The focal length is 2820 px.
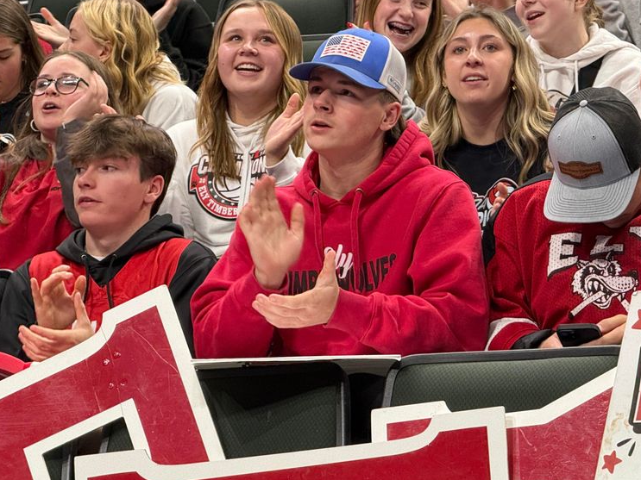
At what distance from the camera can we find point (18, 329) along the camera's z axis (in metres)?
6.02

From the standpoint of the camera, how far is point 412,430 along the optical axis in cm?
471

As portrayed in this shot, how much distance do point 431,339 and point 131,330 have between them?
61 centimetres

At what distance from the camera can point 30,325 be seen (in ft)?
19.8

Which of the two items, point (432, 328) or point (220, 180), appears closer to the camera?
point (432, 328)

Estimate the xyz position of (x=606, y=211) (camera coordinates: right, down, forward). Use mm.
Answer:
(547, -54, 5374)

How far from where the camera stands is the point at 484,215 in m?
6.58

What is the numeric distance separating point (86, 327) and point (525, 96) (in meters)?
1.76

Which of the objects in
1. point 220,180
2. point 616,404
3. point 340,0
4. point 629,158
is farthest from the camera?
point 340,0

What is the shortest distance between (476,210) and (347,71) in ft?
1.34

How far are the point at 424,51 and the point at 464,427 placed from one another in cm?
389

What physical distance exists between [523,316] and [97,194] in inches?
40.8

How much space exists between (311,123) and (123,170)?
57 centimetres

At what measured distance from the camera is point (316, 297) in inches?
199

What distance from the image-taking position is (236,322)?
5.33 metres

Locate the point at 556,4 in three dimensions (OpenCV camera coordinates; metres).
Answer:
(0.65, -0.65, 7.76)

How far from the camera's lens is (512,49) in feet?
22.8

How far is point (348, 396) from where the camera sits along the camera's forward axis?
16.6 ft

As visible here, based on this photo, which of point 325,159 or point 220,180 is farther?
point 220,180

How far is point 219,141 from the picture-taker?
7.39 metres

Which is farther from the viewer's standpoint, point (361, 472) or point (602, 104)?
point (602, 104)

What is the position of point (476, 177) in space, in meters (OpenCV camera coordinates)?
(0.38, -0.15, 6.81)

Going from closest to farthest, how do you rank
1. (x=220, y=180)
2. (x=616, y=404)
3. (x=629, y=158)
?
1. (x=616, y=404)
2. (x=629, y=158)
3. (x=220, y=180)
